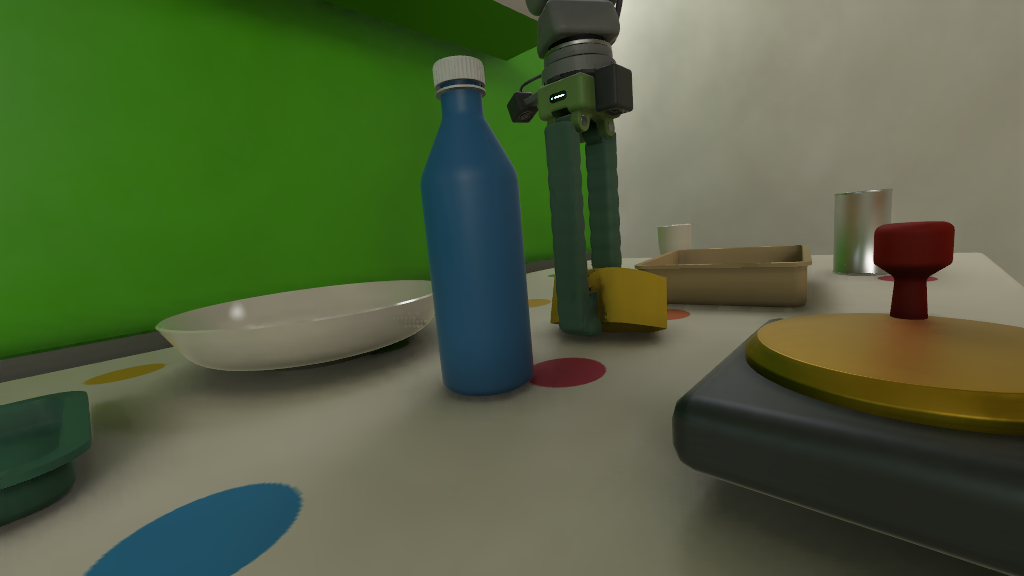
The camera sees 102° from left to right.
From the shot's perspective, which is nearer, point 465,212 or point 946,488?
point 946,488

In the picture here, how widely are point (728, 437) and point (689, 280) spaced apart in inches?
15.32

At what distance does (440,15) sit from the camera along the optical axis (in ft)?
2.491

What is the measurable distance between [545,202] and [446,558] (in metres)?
1.078

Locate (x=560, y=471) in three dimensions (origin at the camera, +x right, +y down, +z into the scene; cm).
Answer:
(2.2, 8.3, 18.8)

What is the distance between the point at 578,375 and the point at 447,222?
14.5cm

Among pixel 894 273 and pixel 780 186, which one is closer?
pixel 894 273

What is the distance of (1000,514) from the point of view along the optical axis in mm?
98

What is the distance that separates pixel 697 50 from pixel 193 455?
143.6cm

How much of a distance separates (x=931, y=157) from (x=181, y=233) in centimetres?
144.8

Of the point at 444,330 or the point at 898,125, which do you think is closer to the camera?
the point at 444,330

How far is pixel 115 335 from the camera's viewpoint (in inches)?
21.16

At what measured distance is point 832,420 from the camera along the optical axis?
0.414ft

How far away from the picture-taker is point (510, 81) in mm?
1045

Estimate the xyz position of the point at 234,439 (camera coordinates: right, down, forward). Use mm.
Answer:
(-167, 91, 249)

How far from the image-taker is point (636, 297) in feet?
1.236

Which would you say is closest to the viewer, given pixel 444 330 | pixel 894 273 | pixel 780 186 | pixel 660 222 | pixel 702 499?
pixel 702 499

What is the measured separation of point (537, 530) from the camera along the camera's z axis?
153 millimetres

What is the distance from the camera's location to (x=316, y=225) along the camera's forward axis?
28.14 inches

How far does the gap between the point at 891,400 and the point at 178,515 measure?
0.273m

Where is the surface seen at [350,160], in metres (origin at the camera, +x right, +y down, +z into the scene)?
(-0.294, -0.232, 0.754)

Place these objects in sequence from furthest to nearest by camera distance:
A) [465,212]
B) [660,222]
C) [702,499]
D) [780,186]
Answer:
[660,222] → [780,186] → [465,212] → [702,499]

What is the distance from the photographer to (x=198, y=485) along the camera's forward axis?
7.97 inches
